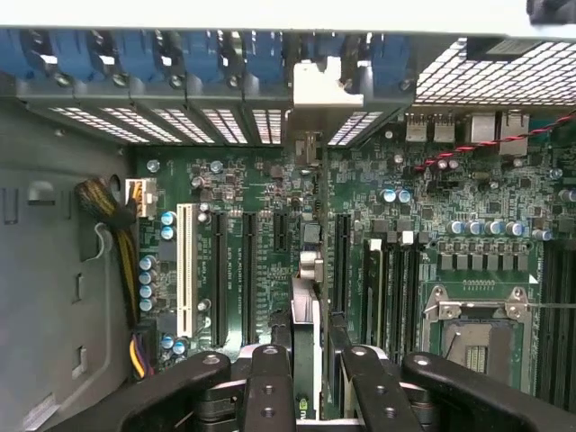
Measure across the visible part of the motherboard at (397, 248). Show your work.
True span ≈ 27.7 cm
Edge pixels: (138, 231), (544, 259)
Span in the image = √((544 − 138)² + (259 − 231)²) = 407 px
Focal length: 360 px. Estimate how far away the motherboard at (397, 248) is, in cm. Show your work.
Depth = focal length × true span ÷ span in the image = 360 × 27.7 ÷ 407 = 24.5 cm
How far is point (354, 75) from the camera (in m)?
0.126
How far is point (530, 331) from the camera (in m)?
0.243
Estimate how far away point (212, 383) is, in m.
0.095
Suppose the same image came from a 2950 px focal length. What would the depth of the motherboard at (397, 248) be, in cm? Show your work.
Depth = focal length × true span ÷ span in the image = 2950 × 27.7 ÷ 407 = 200.8 cm
